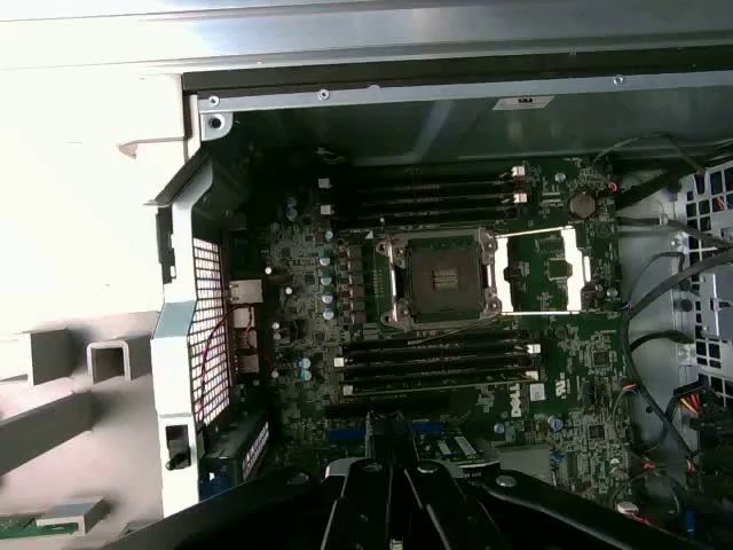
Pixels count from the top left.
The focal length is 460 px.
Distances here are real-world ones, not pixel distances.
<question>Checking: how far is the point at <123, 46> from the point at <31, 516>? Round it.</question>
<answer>37 cm</answer>
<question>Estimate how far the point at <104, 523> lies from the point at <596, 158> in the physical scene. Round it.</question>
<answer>48 cm</answer>
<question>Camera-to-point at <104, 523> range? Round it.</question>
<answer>36 cm</answer>
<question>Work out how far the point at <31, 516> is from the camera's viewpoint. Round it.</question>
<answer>36 cm</answer>
